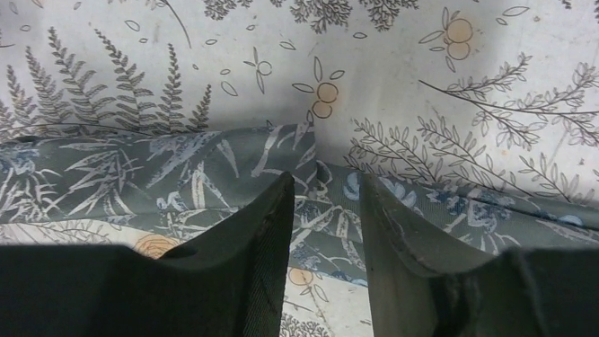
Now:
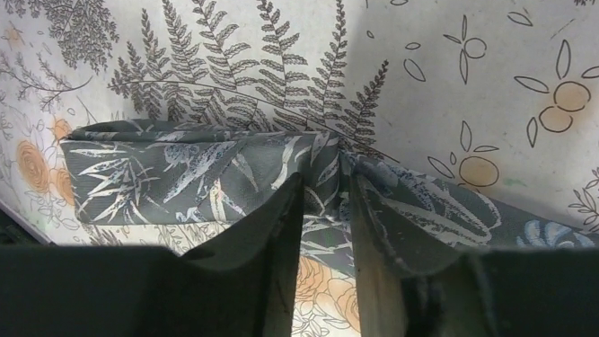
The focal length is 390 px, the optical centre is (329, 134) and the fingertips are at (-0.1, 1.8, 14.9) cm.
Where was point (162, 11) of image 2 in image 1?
[27, 65]
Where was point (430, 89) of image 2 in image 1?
[242, 101]
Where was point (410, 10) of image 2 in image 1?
[219, 47]
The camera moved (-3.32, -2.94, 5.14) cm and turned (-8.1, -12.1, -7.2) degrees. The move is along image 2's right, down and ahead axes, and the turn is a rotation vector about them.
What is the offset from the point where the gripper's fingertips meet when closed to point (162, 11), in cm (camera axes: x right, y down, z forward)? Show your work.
In image 1: (27, 65)
Lens distortion: small
Corrected for the turn = (27, 65) rotated by (8.1, 12.1, 7.2) degrees = (146, -11)
Parallax in y = -11 − 11 = -22 px
Pixels from centre = -11 − 134 = -145 px
Depth = (focal length × move down − pixels from centre × move ahead) / parallax = (390 × (-2.94) − (-145) × 5.14) / (-22) = (-1146.6 − (-745.3)) / (-22) = -401.3 / (-22) = 18.2 cm
Right of the camera = (x − centre x) × depth / focal length = (162 − 329) × 18.2 / 390 = -7.8 cm
Down from the camera = (y − centre y) × depth / focal length = (11 − 134) × 18.2 / 390 = -5.7 cm
From the fingertips = (right, down, depth) − fingertips = (-7.8, -5.7, 18.2) − (-0.1, 1.8, 14.9) = (-7.7, -7.5, 3.3) cm
Between the fingers? no
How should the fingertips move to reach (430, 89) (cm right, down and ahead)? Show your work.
In image 1: (242, 101)
Lens distortion: small
Corrected for the turn = (242, 101) rotated by (8.1, 12.1, 7.2) degrees = (333, 40)
Parallax in x = 333 − 430 = -97 px
Pixels from centre = 333 − 329 = 4 px
Depth = (focal length × move right − pixels from centre × move ahead) / parallax = (390 × (-3.32) − 4 × 5.14) / (-97) = (-1294.8 − 20.56) / (-97) = -1315.36 / (-97) = 13.6 cm
Right of the camera = (x − centre x) × depth / focal length = (430 − 329) × 13.6 / 390 = 3.5 cm
Down from the camera = (y − centre y) × depth / focal length = (89 − 134) × 13.6 / 390 = -1.6 cm
From the fingertips = (right, down, depth) − fingertips = (3.5, -1.6, 13.6) − (-0.1, 1.8, 14.9) = (3.6, -3.4, -1.3) cm
Between the fingers? no
